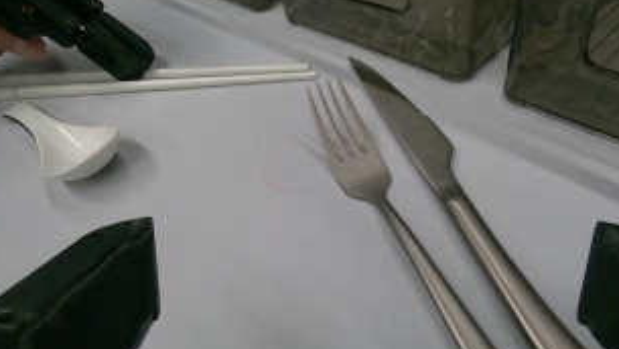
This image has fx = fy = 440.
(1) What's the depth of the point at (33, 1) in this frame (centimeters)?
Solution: about 27.1 cm
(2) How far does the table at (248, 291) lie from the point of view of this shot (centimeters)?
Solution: about 17.2 cm
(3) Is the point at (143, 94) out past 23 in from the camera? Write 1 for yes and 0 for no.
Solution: 0
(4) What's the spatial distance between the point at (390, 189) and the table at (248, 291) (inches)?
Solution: about 2.9 in
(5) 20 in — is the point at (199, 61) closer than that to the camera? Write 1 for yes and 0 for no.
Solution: 1
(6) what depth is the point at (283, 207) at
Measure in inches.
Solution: about 7.8 in
